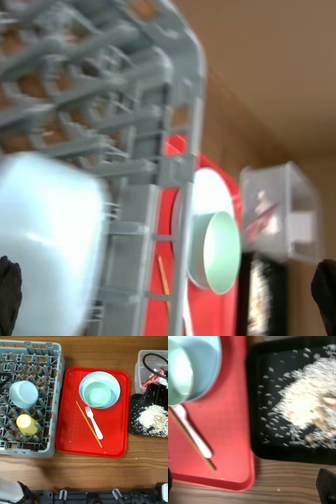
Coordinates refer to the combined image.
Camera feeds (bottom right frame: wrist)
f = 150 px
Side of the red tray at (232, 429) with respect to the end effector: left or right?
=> Looks like left.
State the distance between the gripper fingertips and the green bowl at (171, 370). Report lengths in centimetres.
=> Looks like 30.4 centimetres.
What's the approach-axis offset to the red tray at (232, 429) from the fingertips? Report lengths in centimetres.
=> Approx. 20.2 centimetres.
